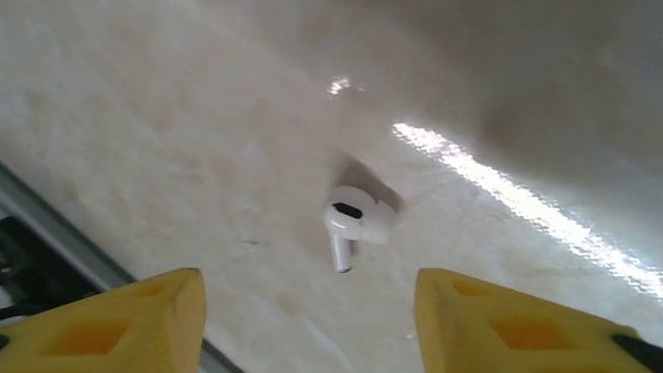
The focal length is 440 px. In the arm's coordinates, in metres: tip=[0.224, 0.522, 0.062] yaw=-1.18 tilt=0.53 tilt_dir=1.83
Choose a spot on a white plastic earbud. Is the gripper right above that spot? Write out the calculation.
White plastic earbud: pixel (355, 216)
Where the gripper would land: (389, 187)
Gap right in the picture ≈ -0.006 m
Gap up in the picture ≈ -0.006 m
Picture right, in the arm's axes = (cos(yaw), sin(yaw)) = (cos(-1.18), sin(-1.18)) = (0.381, -0.925)
Picture up, in the arm's axes = (-sin(yaw), cos(yaw)) = (0.925, 0.381)
Move = gap right × picture right + gap up × picture up = -0.006 × (0.381, -0.925) + (-0.006) × (0.925, 0.381) = (-0.008, 0.003) m
Target = tip + move = (0.224, 0.522) + (-0.008, 0.003) = (0.216, 0.525) m
Distance to move = √((-0.008)² + 0.003²) = 0.009 m
Lined up (within 0.02 m)? 0.009 < 0.02, so yes
